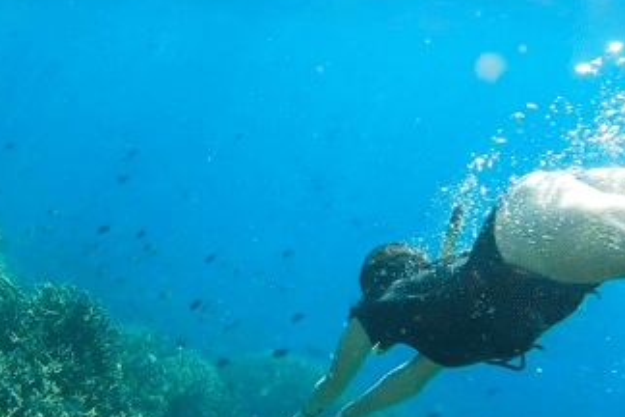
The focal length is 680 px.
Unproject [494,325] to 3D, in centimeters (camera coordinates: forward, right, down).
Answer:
(523, 118, 81)

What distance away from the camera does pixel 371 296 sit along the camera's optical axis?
5.80 metres

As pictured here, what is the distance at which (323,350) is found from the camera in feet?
110

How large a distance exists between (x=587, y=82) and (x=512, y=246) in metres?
79.5

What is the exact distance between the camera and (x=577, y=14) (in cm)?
3643

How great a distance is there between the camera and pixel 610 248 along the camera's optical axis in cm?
457

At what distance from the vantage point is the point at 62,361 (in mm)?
8569

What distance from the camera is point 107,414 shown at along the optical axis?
8.00 metres

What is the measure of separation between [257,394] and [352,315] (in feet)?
47.2

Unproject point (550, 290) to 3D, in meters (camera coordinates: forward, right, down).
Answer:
(5.06, 1.48, 0.54)

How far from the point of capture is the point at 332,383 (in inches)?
250

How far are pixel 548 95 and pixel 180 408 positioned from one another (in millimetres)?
82596

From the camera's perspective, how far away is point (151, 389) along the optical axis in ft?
40.9

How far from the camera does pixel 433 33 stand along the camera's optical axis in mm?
48262

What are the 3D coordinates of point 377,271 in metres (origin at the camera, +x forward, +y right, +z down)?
(5.88, 0.46, 0.51)
